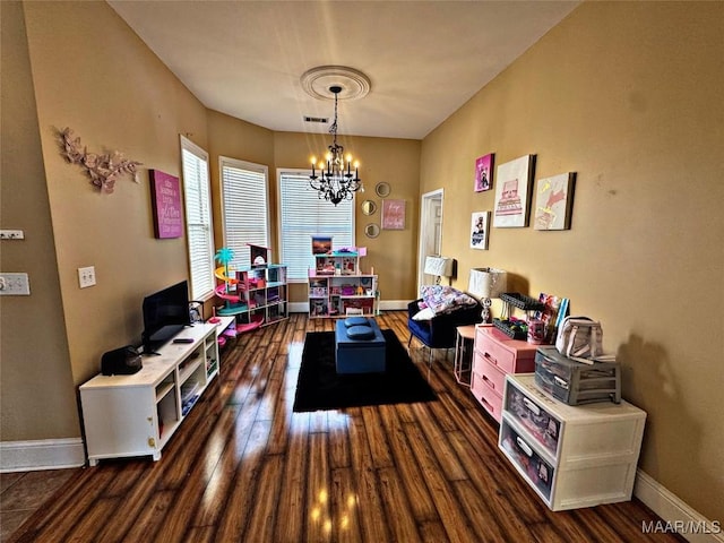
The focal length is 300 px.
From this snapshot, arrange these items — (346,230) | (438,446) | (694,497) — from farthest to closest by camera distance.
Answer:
(346,230) → (438,446) → (694,497)

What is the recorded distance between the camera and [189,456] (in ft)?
6.42

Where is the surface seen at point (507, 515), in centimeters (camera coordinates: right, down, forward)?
(78, 131, 158)

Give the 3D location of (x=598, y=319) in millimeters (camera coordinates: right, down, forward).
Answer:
(1522, 309, 1898)

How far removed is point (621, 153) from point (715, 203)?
0.58 meters

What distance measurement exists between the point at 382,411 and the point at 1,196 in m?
2.78

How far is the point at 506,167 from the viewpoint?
2805 millimetres

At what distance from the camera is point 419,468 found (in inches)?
74.2

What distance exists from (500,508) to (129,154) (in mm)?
3456

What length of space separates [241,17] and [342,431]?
3.13 meters

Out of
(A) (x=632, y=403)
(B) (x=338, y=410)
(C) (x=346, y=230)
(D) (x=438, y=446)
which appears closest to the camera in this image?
(A) (x=632, y=403)

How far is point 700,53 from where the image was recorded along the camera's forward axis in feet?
4.53

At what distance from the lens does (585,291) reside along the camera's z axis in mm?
1991

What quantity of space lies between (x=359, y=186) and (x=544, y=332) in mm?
2312

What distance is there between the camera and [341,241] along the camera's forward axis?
521cm

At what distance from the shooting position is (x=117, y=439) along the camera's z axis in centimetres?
186

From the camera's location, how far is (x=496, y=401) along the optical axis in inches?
90.7

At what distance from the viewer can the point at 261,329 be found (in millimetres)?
4383

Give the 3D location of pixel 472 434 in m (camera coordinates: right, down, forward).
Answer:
(0.82, 1.22, 2.21)

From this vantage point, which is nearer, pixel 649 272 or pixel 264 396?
pixel 649 272

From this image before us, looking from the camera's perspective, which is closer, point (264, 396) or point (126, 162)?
point (126, 162)

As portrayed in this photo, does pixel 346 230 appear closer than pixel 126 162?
No

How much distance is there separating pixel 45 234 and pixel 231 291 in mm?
2666
